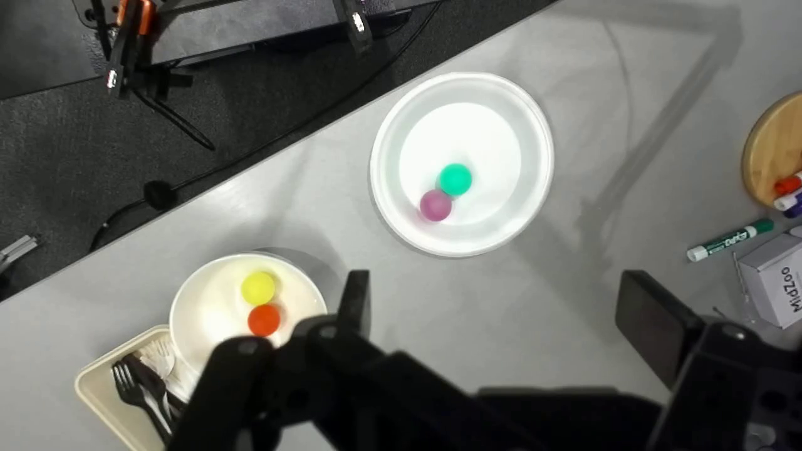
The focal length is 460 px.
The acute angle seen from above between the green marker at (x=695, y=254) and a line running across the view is 22°.
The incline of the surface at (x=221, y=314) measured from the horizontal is 22°.
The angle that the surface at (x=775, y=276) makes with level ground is 2°.
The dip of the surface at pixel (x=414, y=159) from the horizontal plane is 2°.
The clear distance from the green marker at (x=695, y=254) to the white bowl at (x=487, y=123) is 23.9 centimetres.
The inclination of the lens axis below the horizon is 73°.
